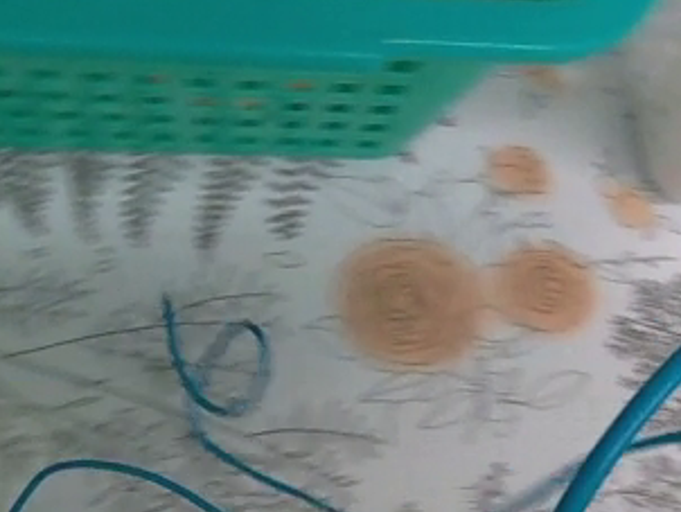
Q1. Camera-to-spot at pixel <149, 355> range? (Unit: inches)
A1. about 9.2 inches

Q2. How far away does the spot at pixel <564, 32> sit from the point where this was shot? (Unit: inches)
A2. about 6.3 inches

Q3. So which is further, the spot at pixel <213, 352> or the spot at pixel <483, 14>?
A3. the spot at pixel <213, 352>

Q4. how much further back is the spot at pixel <95, 454> compared to the spot at pixel <503, 16>
(Unit: inches)
A4. about 2.6 inches

Q5. How much distance lies between the spot at pixel <149, 355> and the spot at pixel <503, 16>, point to point? (Unit: inches)
A5. about 5.1 inches

Q6. Tell me the distance between the spot at pixel <213, 352> and the spot at pixel <95, 454>. (Unit: inches)
A6. about 1.4 inches

Q7. The spot at pixel <483, 14> from the spot at pixel <177, 386>, distance? (Unit: inches)
A7. about 5.0 inches

Q8. Depth of the spot at pixel <177, 386> from the viewer? (Unit: inches)
A8. about 9.1 inches

